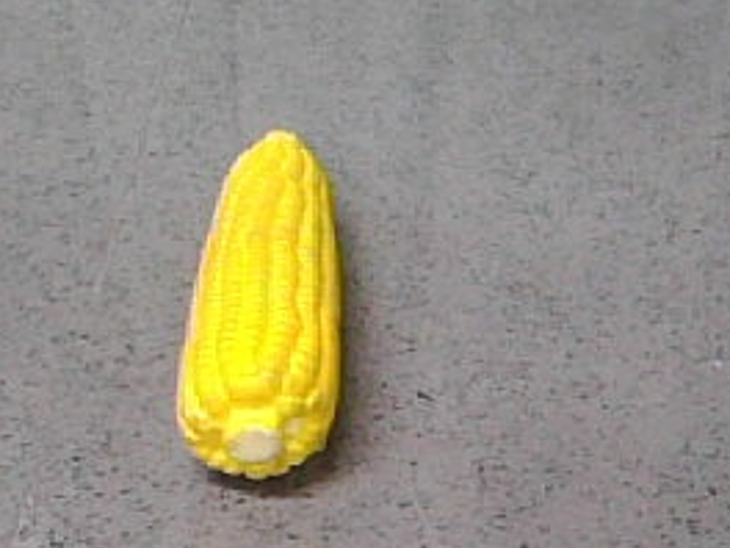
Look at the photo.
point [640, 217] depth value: 56 centimetres
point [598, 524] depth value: 42 centimetres
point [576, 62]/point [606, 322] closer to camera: point [606, 322]
